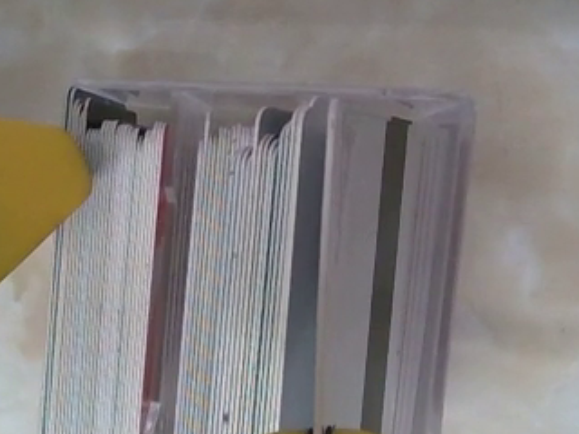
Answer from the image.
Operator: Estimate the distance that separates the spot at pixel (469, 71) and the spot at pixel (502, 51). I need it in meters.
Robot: 0.010 m
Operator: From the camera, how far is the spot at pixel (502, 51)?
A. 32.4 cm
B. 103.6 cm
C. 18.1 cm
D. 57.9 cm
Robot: C
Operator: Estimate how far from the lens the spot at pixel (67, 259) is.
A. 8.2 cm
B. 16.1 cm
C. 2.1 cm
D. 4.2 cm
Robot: B
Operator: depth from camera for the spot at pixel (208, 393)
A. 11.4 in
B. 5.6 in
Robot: B
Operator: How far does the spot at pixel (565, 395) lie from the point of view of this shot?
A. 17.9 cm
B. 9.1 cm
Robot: A
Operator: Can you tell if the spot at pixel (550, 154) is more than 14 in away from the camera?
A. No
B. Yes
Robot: A
